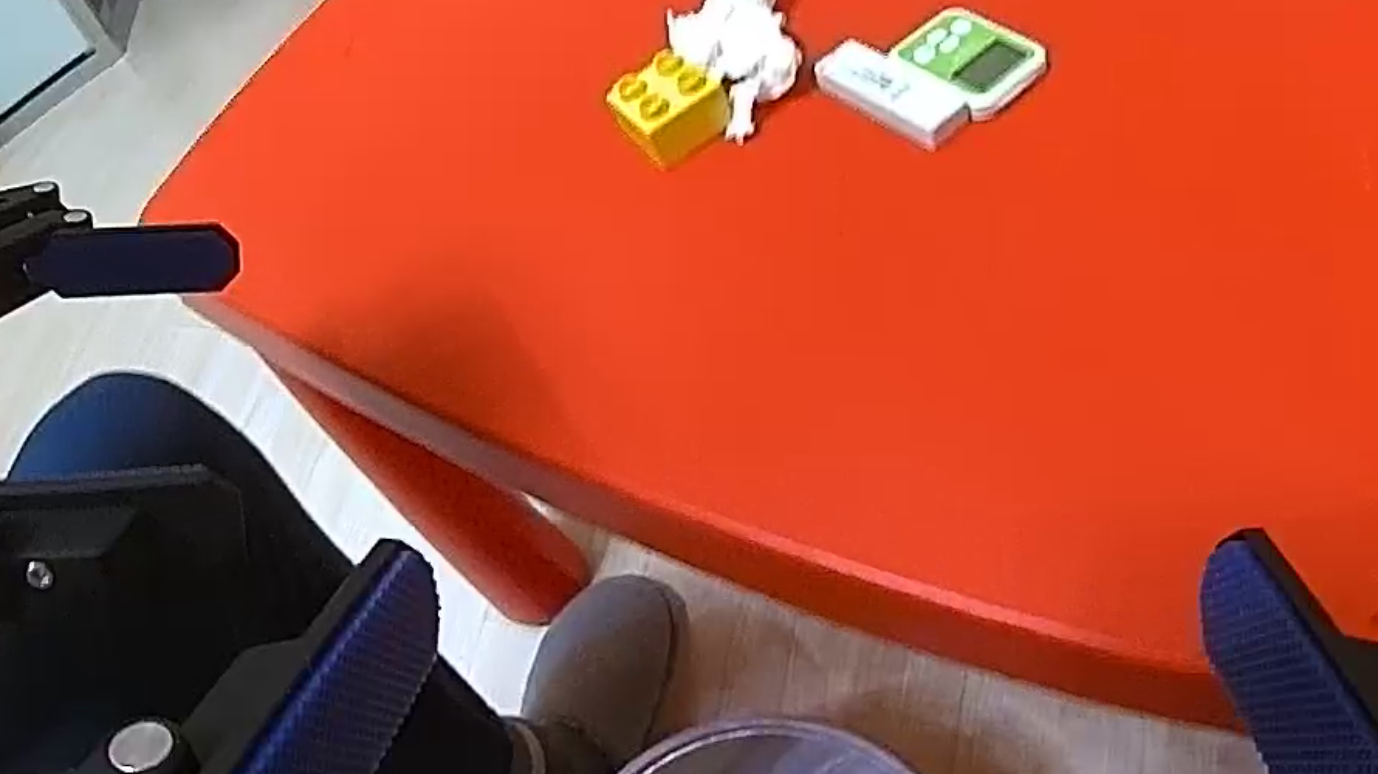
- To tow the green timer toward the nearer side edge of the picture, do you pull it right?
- Yes
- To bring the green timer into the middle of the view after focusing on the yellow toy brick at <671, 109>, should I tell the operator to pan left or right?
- Right
